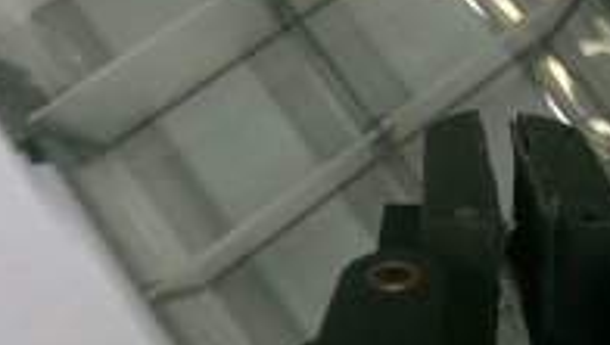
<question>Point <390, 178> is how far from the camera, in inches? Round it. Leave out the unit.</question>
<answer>8</answer>
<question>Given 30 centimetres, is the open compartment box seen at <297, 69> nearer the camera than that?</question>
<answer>yes</answer>
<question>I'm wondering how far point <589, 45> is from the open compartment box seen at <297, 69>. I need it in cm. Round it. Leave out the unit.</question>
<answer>9</answer>
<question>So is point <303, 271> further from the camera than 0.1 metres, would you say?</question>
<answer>yes</answer>
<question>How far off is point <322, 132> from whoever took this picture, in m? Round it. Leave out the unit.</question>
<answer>0.20</answer>
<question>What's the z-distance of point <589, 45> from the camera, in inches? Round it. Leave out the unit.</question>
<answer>7</answer>
